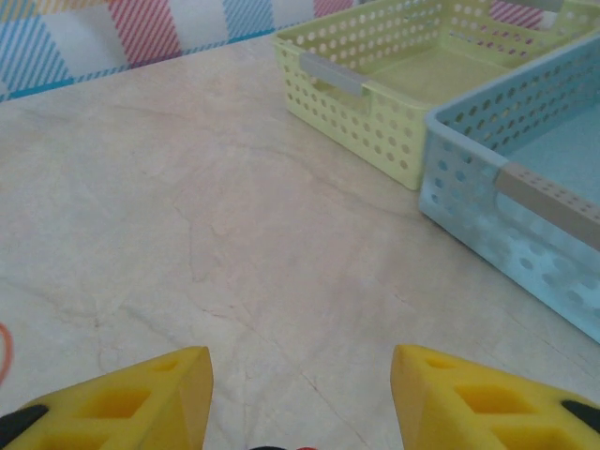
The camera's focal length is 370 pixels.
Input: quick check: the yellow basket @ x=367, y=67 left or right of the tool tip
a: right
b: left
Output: a: right
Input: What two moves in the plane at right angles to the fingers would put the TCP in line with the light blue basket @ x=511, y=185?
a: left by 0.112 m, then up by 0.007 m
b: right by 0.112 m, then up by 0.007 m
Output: b: right by 0.112 m, then up by 0.007 m
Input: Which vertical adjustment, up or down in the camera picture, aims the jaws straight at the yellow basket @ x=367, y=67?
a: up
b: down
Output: a: up
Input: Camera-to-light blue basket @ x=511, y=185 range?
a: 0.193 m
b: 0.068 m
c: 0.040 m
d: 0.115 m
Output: a: 0.193 m
